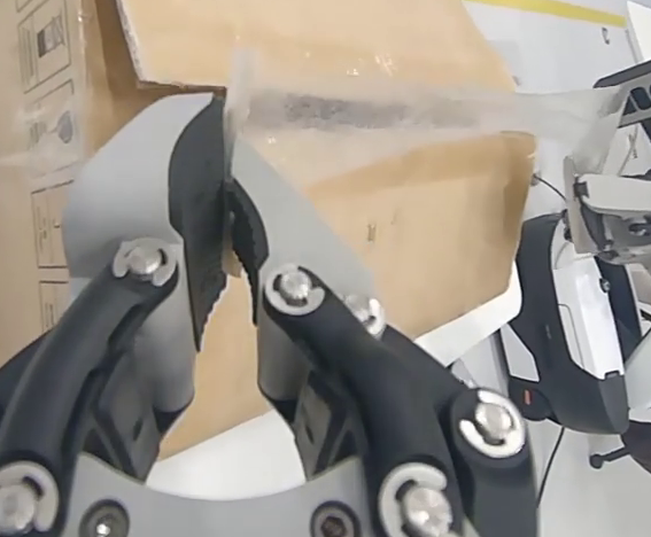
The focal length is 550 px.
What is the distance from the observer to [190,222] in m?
0.11

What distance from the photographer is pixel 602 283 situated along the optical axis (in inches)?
77.79

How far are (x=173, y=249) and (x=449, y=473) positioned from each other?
0.164 ft

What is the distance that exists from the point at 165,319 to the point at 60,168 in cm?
13.7

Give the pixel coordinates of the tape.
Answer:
(366,107)

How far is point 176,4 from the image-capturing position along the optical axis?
181mm

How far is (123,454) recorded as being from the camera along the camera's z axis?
3.51 inches

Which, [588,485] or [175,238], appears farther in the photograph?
[588,485]

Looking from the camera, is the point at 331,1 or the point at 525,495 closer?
the point at 525,495

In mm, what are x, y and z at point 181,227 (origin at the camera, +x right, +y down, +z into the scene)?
(-27, -7, 103)

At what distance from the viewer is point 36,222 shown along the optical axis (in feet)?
0.71

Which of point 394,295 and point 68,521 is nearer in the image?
point 68,521

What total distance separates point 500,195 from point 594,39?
3.96 meters

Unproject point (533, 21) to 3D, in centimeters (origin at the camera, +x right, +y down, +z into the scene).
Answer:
(110.5, -129.4, 290.0)

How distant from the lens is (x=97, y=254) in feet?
0.31

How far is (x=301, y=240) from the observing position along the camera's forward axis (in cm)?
10.3

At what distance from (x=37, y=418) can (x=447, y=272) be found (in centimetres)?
30.4

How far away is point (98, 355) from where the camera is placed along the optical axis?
0.08 metres
